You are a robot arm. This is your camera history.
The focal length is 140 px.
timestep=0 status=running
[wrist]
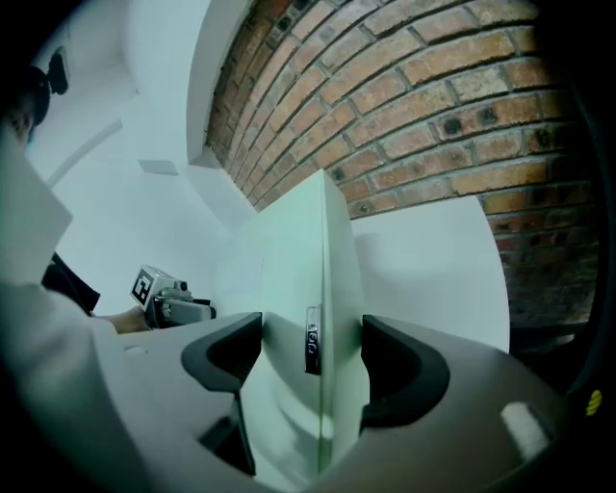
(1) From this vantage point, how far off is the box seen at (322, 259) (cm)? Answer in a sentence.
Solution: The box seen at (322, 259) sits 10.1 cm from the camera.
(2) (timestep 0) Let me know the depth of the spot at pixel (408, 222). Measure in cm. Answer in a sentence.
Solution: The depth of the spot at pixel (408, 222) is 28.7 cm.
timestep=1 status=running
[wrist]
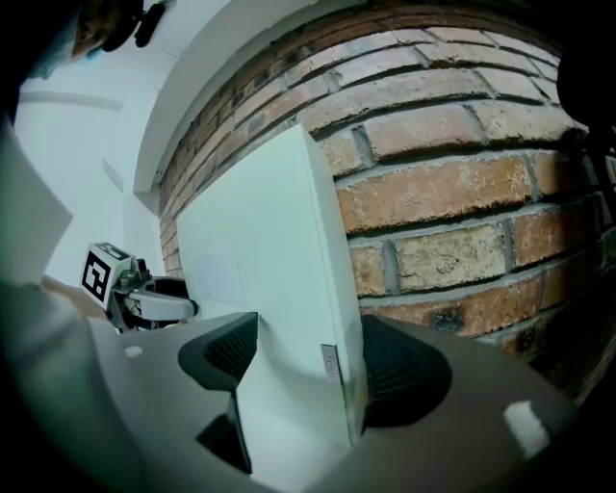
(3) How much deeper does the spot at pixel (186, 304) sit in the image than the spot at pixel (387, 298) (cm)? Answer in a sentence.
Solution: Taking the spot at pixel (387, 298) as the reference, the spot at pixel (186, 304) is farther away by 2.0 cm.
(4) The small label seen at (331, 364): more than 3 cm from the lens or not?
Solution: yes
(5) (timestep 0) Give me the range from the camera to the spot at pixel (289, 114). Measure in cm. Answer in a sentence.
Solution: The spot at pixel (289, 114) lies at roughly 31.9 cm from the camera.
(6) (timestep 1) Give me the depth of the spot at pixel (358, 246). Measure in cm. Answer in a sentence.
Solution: The spot at pixel (358, 246) appears at a camera distance of 12.9 cm.
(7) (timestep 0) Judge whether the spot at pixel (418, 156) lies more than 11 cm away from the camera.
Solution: yes
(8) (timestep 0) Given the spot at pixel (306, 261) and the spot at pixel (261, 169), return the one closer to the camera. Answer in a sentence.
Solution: Depth-wise, of the spot at pixel (306, 261) and the spot at pixel (261, 169), the nearer is the spot at pixel (306, 261).
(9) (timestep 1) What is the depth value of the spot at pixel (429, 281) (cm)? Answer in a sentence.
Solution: The distance from the camera to the spot at pixel (429, 281) is 10.1 cm.
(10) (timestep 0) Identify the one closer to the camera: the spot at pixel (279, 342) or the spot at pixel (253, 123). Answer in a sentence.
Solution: Looking at the spot at pixel (279, 342) and the spot at pixel (253, 123), the camera sits closer to the spot at pixel (279, 342).
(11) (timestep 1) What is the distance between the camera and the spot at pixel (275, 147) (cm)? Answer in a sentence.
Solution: Along the camera's viewing axis, the spot at pixel (275, 147) is 8.7 cm out.
